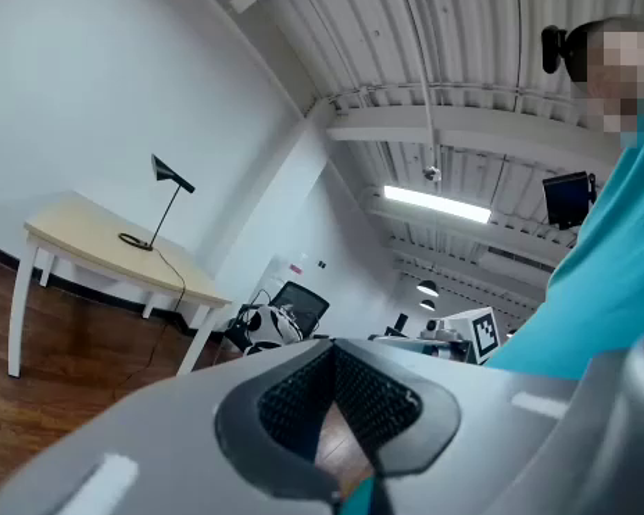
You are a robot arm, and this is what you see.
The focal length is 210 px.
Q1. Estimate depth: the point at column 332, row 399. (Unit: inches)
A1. Roughly 4.0 inches

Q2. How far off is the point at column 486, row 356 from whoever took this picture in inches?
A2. Roughly 11.4 inches

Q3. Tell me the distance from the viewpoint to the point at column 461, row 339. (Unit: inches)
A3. Roughly 12.1 inches

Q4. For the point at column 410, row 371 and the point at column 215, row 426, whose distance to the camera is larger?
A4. The point at column 410, row 371

